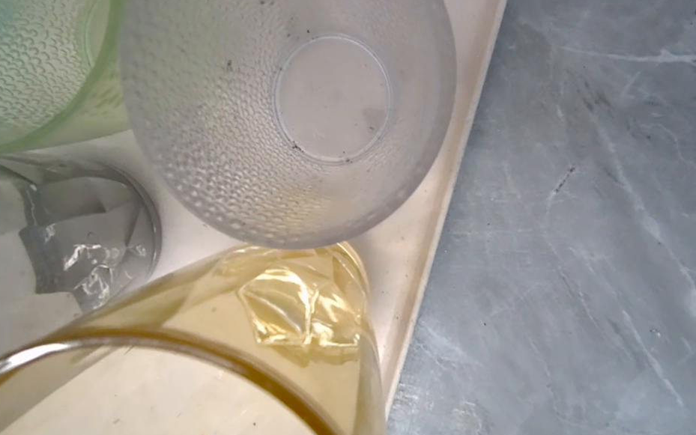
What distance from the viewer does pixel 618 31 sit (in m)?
0.202

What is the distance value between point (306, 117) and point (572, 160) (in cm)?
11.6

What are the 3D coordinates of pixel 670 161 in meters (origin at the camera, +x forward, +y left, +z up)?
(0.208, -0.141, 0.023)

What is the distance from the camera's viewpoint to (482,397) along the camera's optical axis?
0.230 metres

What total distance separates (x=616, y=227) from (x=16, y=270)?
0.216 metres

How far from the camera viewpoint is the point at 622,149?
20.9cm

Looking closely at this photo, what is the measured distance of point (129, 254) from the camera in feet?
0.666

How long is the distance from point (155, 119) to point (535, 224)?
16.1 centimetres

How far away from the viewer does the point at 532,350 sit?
0.225 m

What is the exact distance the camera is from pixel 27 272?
0.139 meters

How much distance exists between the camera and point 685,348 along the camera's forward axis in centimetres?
21.9

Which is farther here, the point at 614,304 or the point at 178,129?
the point at 614,304

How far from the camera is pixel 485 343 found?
22.6 cm

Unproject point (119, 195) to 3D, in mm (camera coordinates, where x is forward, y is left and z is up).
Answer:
(198, 85, 8)

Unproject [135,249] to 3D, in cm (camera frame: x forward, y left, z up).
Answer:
(20.8, 8.2, -1.1)

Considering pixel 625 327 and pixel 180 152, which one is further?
pixel 625 327

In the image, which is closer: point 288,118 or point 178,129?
point 178,129

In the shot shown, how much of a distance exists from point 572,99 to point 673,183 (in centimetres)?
5.7

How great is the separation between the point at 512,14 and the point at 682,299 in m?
0.141

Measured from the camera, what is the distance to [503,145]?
21.3cm

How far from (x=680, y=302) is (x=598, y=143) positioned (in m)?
0.078
